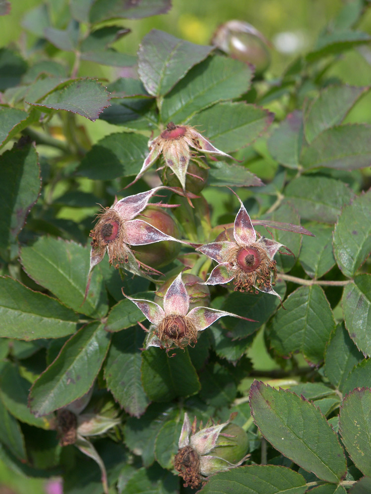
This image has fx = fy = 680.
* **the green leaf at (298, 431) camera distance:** 7.4 inches
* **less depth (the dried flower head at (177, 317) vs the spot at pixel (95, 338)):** The dried flower head at (177, 317)
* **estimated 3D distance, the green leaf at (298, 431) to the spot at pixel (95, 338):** 2.8 inches
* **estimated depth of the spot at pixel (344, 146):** 9.8 inches
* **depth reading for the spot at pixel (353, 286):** 8.5 inches
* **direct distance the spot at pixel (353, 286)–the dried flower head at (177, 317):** 2.5 inches
